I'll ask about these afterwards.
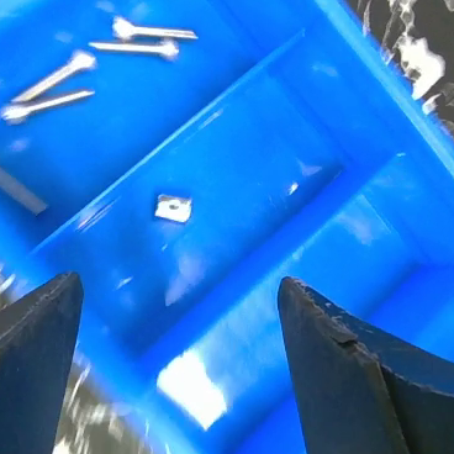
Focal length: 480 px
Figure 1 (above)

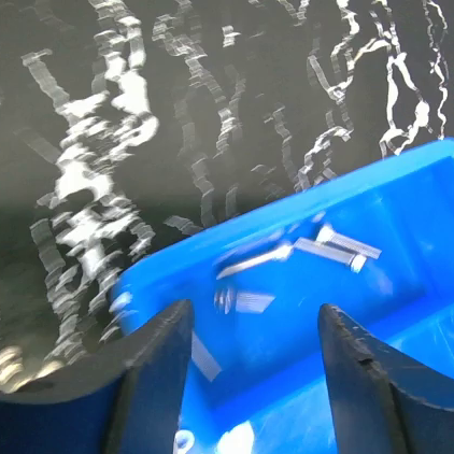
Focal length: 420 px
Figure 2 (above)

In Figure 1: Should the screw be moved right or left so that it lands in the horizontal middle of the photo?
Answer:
Right.
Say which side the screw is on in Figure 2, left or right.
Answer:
Right.
